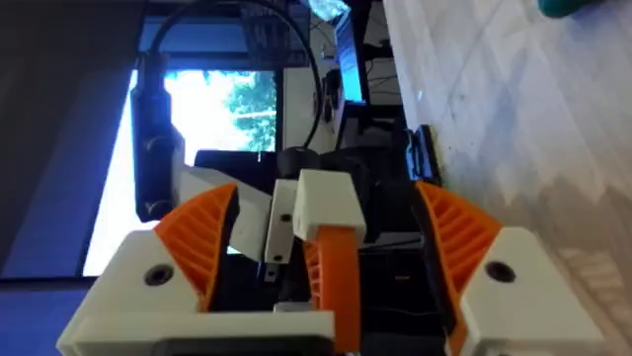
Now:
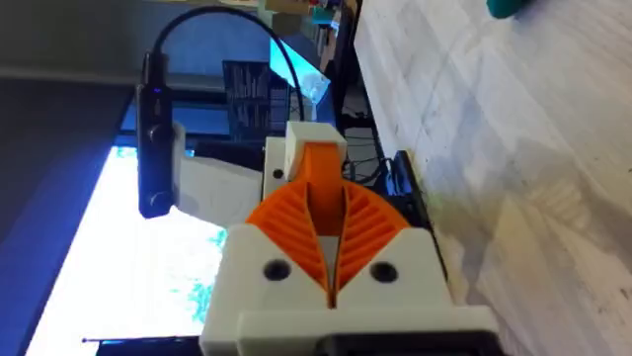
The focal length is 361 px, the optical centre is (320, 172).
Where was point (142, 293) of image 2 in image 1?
hidden
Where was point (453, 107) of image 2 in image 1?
[484, 99]
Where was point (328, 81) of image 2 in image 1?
[349, 8]
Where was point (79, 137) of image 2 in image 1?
[100, 62]
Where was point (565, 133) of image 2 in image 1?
[613, 193]
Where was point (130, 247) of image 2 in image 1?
hidden
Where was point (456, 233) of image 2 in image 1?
hidden
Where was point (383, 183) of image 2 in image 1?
[403, 154]
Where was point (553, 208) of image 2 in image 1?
[584, 269]
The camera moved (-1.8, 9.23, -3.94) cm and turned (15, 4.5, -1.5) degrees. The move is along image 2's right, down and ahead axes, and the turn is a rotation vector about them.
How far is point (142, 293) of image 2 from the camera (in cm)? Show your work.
Match in image 1: hidden, so can't triangulate
Estimated depth ≈ 194.1 cm
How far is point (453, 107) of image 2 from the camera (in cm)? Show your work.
Match in image 1: (484, 99)
Lens distortion: small
Without the rotation = (484, 99) rotated by (-15, -4.5, 1.5) degrees = (449, 199)
Shift in y = 199 − 107 = 92 px
Pixels from centre = 199 − 172 = 27 px
Depth = (focal length × move down − pixels from centre × move ahead) ÷ shift = (361 × 9.23 − 27 × (-3.94)) ÷ 92 = (3332.03 − (-106.38)) ÷ 92 = 3438.41 ÷ 92 = 37.4 cm
